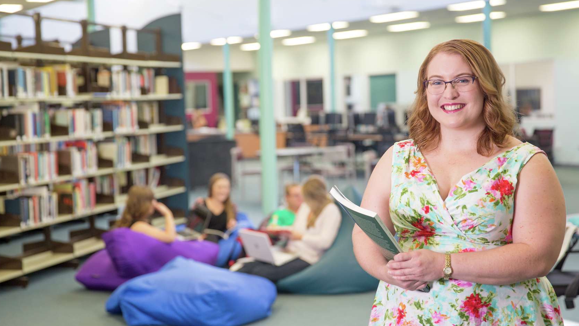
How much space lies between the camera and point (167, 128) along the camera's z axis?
728 centimetres

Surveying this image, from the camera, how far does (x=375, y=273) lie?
1.62 meters

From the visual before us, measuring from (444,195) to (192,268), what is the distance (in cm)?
312

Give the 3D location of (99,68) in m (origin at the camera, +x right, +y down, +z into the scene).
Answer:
(-2.15, -1.07, 6.82)

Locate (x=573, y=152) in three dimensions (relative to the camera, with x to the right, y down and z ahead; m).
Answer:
(5.74, -0.21, 12.36)

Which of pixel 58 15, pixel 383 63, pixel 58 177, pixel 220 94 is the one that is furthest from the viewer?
pixel 220 94

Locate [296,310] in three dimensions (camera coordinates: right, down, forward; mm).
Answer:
(54, 1088, 4457)

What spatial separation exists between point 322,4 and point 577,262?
323 inches

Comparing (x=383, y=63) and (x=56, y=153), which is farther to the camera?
(x=383, y=63)

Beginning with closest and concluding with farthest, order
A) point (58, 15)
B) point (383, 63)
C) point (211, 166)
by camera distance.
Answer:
1. point (211, 166)
2. point (58, 15)
3. point (383, 63)

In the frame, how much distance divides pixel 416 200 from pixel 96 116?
526cm

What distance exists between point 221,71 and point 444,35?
816cm

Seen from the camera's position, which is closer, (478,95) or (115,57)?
(478,95)

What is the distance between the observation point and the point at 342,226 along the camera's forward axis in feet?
16.0

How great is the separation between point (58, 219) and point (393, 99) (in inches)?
466

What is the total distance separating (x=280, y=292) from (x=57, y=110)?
2.83 m

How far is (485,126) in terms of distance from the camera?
1592 mm

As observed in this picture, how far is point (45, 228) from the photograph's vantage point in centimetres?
573

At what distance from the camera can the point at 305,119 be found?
1699 centimetres

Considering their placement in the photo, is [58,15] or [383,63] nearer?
[58,15]

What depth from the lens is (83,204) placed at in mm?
6028

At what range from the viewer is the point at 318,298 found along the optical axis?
4754 mm

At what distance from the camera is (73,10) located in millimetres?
13641
